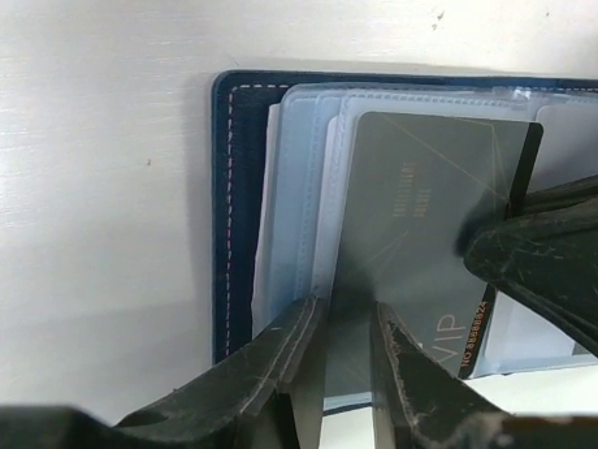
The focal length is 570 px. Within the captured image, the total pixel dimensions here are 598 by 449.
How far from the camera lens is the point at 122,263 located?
0.137 metres

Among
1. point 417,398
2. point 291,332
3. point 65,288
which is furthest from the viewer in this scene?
point 65,288

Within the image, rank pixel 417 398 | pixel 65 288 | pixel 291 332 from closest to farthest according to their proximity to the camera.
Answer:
pixel 417 398
pixel 291 332
pixel 65 288

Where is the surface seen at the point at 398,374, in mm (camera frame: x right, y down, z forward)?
(16, 24, 89)

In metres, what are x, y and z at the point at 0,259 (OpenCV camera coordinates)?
(-0.063, 0.008, 0.127)

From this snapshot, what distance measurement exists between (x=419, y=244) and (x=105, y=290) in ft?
0.261

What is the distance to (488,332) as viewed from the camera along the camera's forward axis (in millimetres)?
172

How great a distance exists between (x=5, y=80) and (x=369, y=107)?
74 millimetres

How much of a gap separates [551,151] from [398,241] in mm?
57

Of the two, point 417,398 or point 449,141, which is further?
point 449,141

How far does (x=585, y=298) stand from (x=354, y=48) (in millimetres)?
86

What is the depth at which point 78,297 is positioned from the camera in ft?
0.447

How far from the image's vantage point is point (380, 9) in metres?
0.136

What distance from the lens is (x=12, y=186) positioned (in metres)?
0.123

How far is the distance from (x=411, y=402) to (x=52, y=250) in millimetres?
90

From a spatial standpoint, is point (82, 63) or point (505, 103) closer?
point (82, 63)

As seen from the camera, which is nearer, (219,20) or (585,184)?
(219,20)

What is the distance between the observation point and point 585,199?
15.0 cm

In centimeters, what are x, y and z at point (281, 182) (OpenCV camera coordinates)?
(-0.4, -1.0, 13.5)

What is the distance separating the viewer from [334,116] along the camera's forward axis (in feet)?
0.430

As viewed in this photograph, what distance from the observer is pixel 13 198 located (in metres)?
0.124

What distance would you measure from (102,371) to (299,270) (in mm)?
55

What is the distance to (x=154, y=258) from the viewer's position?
139mm
